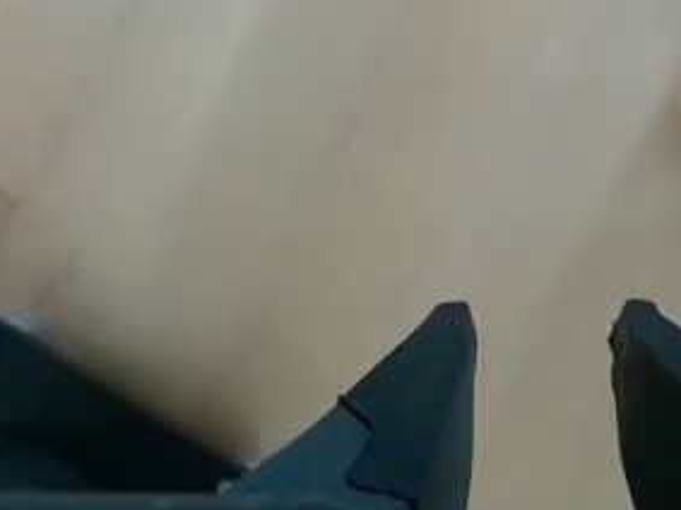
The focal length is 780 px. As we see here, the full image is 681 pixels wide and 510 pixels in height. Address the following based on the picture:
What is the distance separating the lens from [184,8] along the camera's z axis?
29.3 cm

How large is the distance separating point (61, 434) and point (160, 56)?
0.450ft

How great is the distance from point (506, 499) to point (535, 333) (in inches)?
2.35

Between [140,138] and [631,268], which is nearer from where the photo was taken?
[631,268]

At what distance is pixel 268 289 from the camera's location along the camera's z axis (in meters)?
0.29

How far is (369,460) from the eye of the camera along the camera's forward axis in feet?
0.21

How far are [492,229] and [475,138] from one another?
0.03 m

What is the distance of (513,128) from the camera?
0.876 ft

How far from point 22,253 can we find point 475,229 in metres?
0.17

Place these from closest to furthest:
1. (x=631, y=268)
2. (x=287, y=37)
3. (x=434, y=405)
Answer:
(x=434, y=405) → (x=631, y=268) → (x=287, y=37)

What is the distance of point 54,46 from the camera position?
0.30 meters

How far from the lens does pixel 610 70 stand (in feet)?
0.85

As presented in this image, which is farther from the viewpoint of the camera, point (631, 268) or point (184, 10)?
point (184, 10)

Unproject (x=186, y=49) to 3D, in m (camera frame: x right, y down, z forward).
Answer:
(-0.055, -0.076, 0.293)

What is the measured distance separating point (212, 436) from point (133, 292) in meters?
0.06

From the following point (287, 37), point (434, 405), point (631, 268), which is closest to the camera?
point (434, 405)

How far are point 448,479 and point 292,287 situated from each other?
20.8 cm

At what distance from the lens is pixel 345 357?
28.6 centimetres

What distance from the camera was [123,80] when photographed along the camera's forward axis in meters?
0.30

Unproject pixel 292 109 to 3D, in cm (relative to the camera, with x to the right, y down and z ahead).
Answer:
(-1.6, -5.3, 28.5)

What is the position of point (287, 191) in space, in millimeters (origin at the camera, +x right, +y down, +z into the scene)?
(-18, -23, 287)

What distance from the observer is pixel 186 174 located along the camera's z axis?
29.6cm
